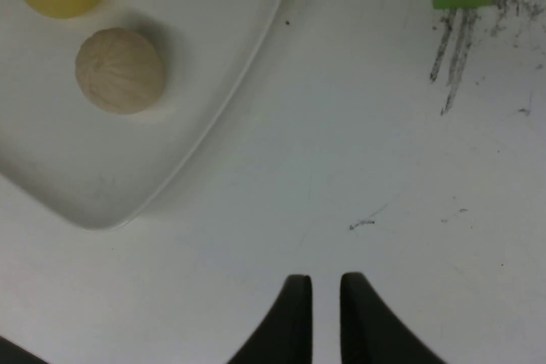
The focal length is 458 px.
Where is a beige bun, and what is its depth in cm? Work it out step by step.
Location: (119, 71)
Endpoints: (85, 96), (155, 48)
Size in pixels = √((155 - 85)² + (96 - 48)²) = 85 px
Real size ≈ 5.1 cm
Depth = focal length × real size / size in pixels = 458 × 5.1 / 85 = 27.5 cm
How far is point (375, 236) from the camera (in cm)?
29.4
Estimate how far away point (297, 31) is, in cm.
30.2
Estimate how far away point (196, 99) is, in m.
0.307
